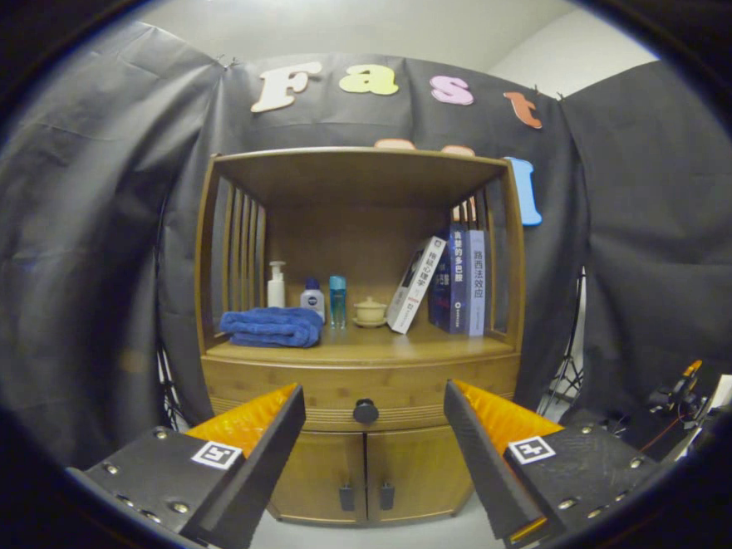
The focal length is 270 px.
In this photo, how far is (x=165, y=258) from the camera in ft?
2.258

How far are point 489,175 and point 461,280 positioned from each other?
26.7 cm

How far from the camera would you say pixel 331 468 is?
372 mm

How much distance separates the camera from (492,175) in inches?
19.46

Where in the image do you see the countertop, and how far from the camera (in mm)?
(420,343), 484 mm

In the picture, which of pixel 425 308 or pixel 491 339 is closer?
pixel 491 339

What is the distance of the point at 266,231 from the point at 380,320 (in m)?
0.434

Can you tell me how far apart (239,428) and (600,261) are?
1271 mm

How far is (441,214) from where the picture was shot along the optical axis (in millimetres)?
772

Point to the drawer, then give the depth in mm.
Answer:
(361, 393), 372 mm

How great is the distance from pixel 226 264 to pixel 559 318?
113.3 cm

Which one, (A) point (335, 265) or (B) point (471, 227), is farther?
(A) point (335, 265)

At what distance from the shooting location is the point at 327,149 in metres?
0.429

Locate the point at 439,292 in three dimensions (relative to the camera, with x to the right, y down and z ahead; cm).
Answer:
(17.4, 5.0, 63.3)

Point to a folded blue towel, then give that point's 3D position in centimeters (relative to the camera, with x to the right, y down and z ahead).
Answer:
[272,326], at (-15.8, 10.0, 43.5)

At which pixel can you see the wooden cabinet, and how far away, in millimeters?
(361,339), 524 millimeters

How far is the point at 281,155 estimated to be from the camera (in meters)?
0.429

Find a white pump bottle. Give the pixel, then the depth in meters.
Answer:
[276,286], 0.659 meters

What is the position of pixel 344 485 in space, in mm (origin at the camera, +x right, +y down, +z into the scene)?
(-48, 474, 375)

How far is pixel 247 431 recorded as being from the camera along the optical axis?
8.2 centimetres

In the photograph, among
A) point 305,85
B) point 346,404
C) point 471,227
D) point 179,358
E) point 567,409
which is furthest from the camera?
point 567,409

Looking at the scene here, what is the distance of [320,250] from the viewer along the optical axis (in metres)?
0.751
